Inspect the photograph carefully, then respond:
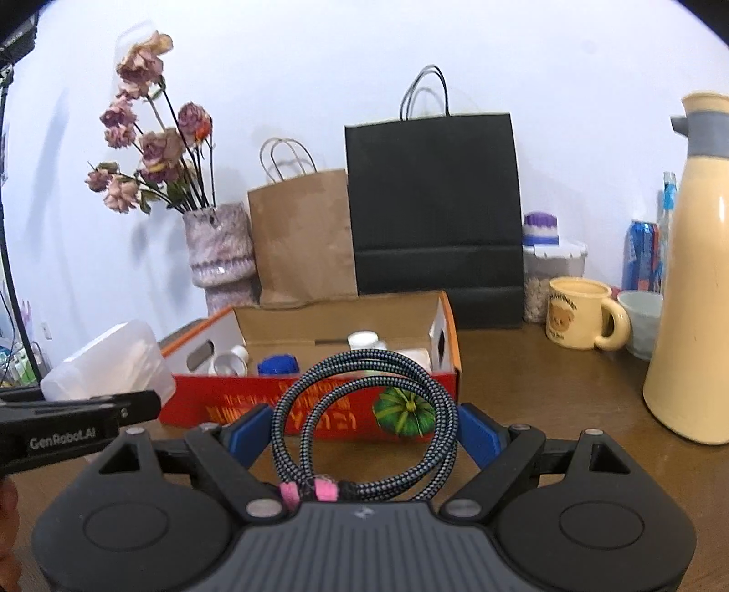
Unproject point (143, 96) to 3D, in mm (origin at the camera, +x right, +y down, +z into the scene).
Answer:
(-415, -434, 415)

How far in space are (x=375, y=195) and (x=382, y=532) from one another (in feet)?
1.589

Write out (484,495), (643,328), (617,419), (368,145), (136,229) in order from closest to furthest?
(484,495)
(617,419)
(643,328)
(368,145)
(136,229)

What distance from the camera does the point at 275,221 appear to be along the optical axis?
583 mm

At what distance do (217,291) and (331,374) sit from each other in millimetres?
518

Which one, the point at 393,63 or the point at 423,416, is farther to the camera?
the point at 393,63

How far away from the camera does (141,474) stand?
5.8 centimetres

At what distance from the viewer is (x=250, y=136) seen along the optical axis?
1.907 feet

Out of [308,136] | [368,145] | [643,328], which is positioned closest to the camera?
[643,328]

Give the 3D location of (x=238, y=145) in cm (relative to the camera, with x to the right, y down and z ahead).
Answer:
(-26.3, -37.9, 59.4)

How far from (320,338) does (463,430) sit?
1.317 feet

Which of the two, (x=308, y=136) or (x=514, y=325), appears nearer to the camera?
(x=514, y=325)

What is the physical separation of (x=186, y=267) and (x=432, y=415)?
0.711 meters

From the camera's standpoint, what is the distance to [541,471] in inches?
3.23

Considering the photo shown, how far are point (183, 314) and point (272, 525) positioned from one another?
869 millimetres

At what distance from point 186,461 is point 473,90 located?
64.2 cm

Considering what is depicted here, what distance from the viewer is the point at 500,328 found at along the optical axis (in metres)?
0.492

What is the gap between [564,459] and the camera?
7.9 centimetres

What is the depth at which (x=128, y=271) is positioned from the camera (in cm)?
79.0

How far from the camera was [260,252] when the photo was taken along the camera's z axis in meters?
0.617

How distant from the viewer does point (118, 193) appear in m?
0.450

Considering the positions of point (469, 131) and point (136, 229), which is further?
point (136, 229)

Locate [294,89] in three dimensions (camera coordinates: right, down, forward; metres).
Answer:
(-0.138, -0.465, 0.526)
